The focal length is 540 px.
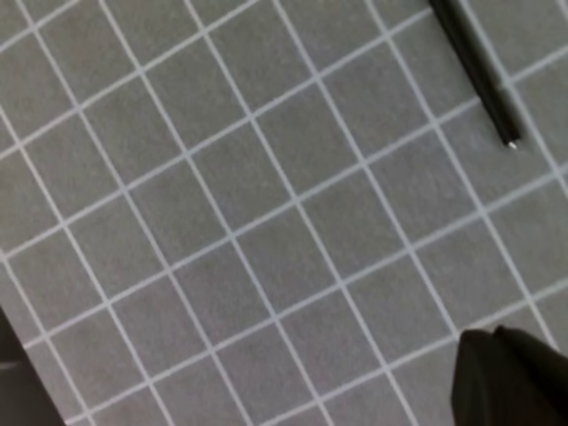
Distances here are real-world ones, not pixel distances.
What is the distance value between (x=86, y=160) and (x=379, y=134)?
6.17 inches

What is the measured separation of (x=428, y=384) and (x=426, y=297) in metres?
0.04

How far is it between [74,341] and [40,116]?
0.12 metres

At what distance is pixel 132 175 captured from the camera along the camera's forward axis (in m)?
0.29

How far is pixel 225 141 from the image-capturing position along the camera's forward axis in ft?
0.93

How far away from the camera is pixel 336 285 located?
0.929 feet

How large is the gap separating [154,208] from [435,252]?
0.15 metres

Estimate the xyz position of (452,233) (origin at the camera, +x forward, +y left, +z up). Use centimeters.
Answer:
(27.4, -9.0, -0.2)

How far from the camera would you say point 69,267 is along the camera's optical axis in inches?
11.83

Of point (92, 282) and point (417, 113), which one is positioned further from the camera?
point (92, 282)

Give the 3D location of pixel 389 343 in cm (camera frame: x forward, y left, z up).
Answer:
(28.2, -6.0, -5.9)

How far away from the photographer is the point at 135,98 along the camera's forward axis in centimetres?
28.8

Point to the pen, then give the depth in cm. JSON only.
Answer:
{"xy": [476, 67], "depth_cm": 26.5}

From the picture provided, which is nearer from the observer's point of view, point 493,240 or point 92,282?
point 493,240

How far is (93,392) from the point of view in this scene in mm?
305

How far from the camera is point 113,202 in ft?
0.97

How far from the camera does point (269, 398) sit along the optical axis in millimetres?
293
